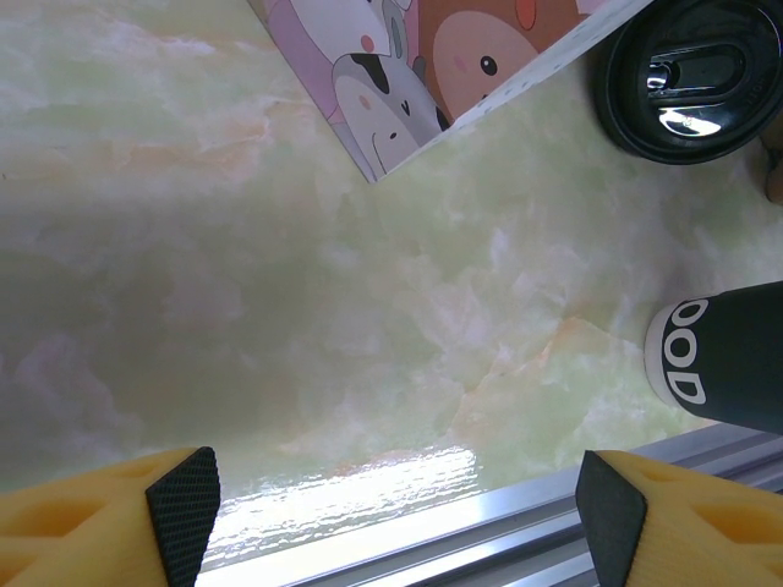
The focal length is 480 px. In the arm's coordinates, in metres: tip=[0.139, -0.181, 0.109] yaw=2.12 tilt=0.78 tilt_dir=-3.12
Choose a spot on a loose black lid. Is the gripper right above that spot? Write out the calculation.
Loose black lid: pixel (691, 73)
Spot straight below the gripper: (284, 404)
Gap right in the picture ≈ 0.173 m
Gap up in the picture ≈ 0.153 m
Picture right, in the arm's axes = (cos(yaw), sin(yaw)) = (cos(2.12), sin(2.12)) = (-0.522, 0.853)
Picture up, in the arm's axes = (-sin(yaw), cos(yaw)) = (-0.853, -0.522)
Move = gap right × picture right + gap up × picture up = 0.173 × (-0.522, 0.853) + 0.153 × (-0.853, -0.522) = (-0.221, 0.068) m
Target = tip + move = (0.139, -0.181) + (-0.221, 0.068) = (-0.082, -0.113) m
Length of the move = √((-0.221)² + 0.068²) = 0.231 m
Lined up (within 0.02 m)? 0.231 ≥ 0.02, so no
